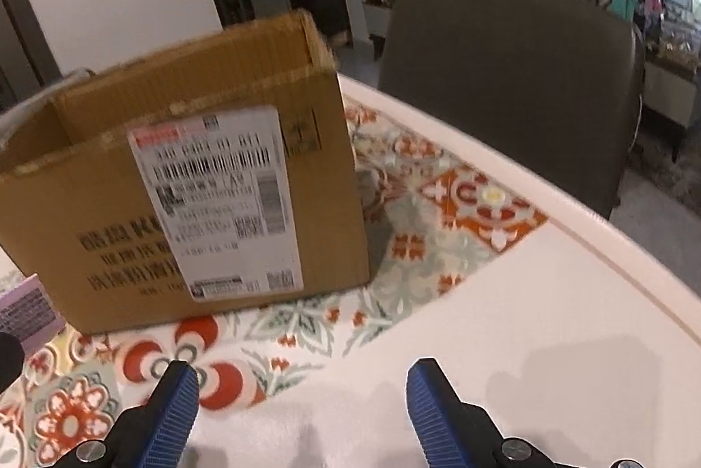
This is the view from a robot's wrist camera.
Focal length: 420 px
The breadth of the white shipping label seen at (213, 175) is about seven centimetres.
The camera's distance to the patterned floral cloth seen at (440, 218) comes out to thirty-one centimetres.
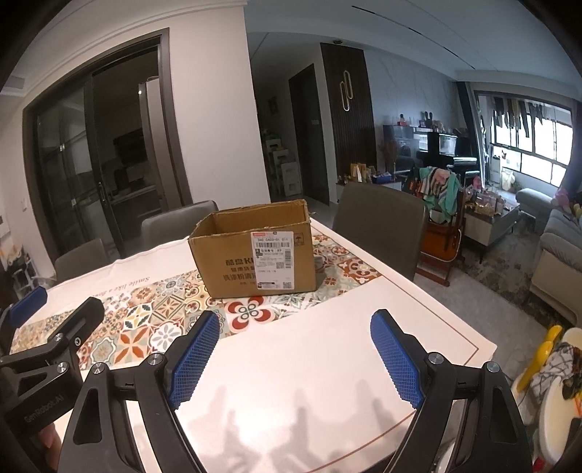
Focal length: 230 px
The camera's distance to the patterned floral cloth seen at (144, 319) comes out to forty-one centimetres.
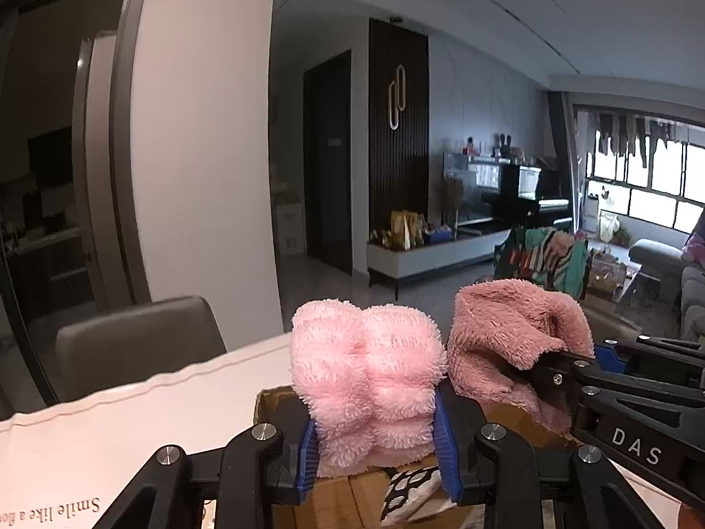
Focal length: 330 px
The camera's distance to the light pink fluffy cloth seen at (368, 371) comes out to ten centimetres.
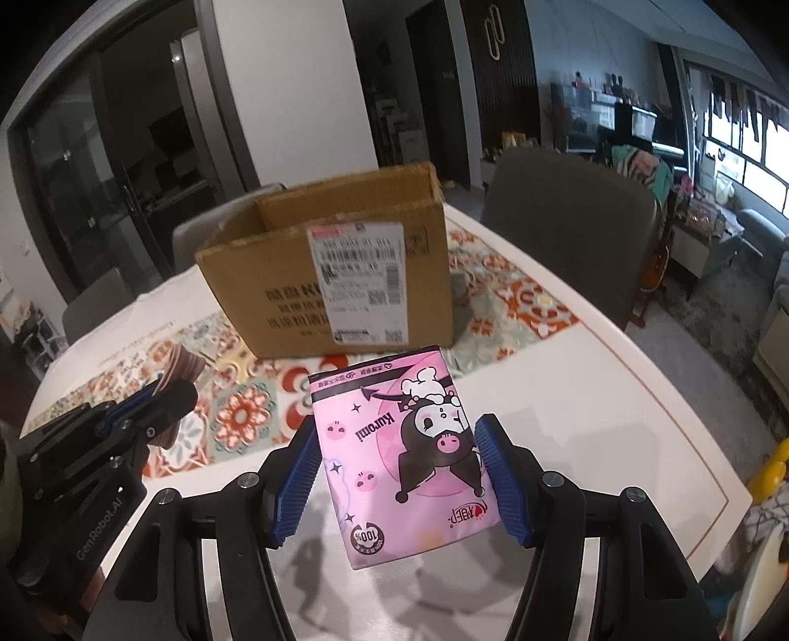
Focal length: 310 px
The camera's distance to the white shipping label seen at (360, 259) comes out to twenty-three centimetres.
